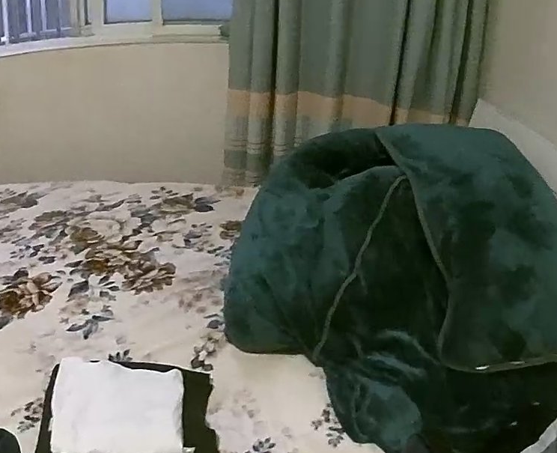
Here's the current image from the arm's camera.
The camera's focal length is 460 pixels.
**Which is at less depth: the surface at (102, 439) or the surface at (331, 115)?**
the surface at (102, 439)

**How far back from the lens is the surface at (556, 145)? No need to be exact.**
101 cm

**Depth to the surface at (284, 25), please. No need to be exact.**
136 cm

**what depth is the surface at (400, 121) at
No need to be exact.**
149 cm

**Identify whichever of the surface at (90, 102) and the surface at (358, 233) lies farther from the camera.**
the surface at (90, 102)

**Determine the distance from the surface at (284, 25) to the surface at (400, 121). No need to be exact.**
49 cm

